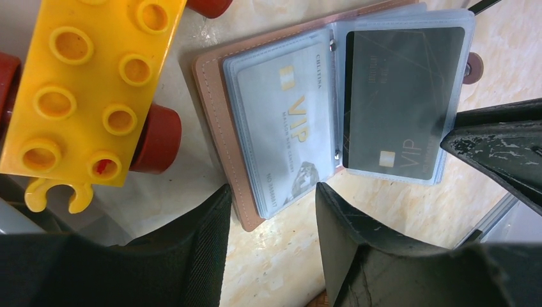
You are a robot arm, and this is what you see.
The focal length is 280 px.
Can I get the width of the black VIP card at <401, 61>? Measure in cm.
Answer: Probably around 5.3 centimeters.
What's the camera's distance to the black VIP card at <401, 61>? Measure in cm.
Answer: Roughly 14.0 centimeters.
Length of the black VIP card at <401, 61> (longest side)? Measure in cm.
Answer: My estimate is 8.3 centimeters.
